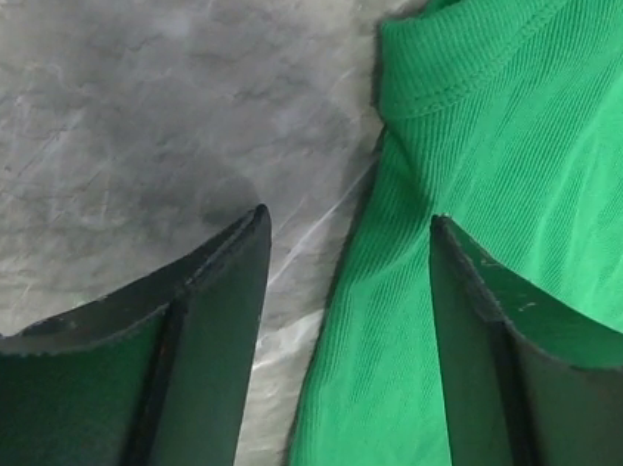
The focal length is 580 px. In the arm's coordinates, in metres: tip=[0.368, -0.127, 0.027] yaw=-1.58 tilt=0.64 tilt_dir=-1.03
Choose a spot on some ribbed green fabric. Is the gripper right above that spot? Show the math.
Ribbed green fabric: pixel (614, 98)
Spot straight below the gripper: (320, 195)
Error right in the image ≈ 0.108 m
Error up in the image ≈ 0.006 m
Image right, in the arm's axes = (cos(yaw), sin(yaw)) = (cos(-1.58), sin(-1.58)) = (-0.009, -1.000)
Image up, in the arm's axes = (-sin(yaw), cos(yaw)) = (1.000, -0.009)
Move = error right × image right + error up × image up = 0.108 × (-0.009, -1.000) + 0.006 × (1.000, -0.009) = (0.005, -0.108) m
Target = tip + move = (0.368, -0.127) + (0.005, -0.108) = (0.373, -0.235) m
Distance to move = √(0.005² + (-0.108)²) = 0.108 m
Lined up (within 0.02 m)? 0.108 ≥ 0.02, so no
